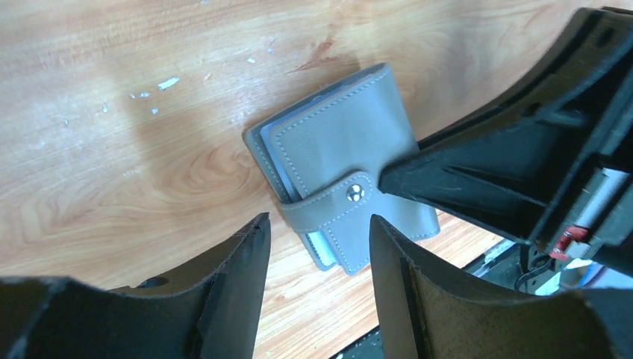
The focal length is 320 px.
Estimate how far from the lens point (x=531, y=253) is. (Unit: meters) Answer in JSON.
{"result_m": 0.308}
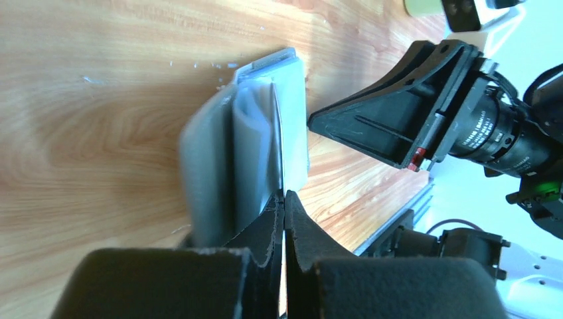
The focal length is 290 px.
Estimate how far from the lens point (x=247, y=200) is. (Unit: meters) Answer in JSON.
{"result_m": 0.124}
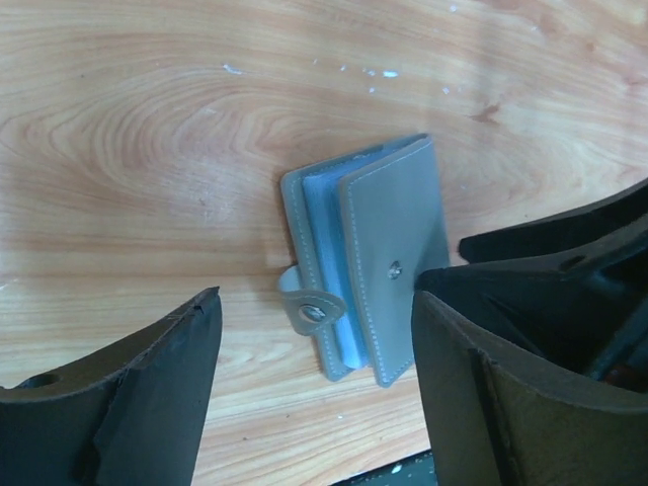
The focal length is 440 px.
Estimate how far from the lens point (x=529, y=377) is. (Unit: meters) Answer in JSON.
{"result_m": 0.080}
